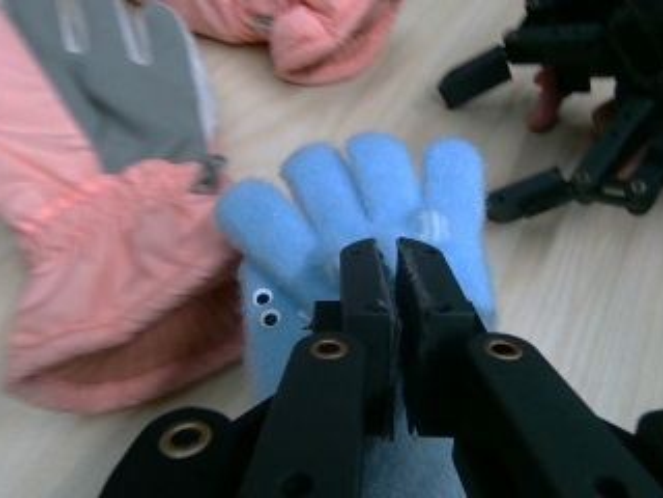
Query: From this vantage point, how far off is pixel 409,59 in mm?
Result: 293 millimeters.
Query: What's the distance to pixel 564,245 from the camera position in mm?
Result: 235 millimeters.
Query: In this image, is pixel 44,94 over 340 millimeters away from the camera?
Result: Nope.
Query: Which has the larger depth value, pixel 257,378 or pixel 610,326?
Result: Pixel 610,326.
Query: Camera-wise, pixel 376,214 or pixel 19,71, which is closer?
Result: Pixel 376,214.
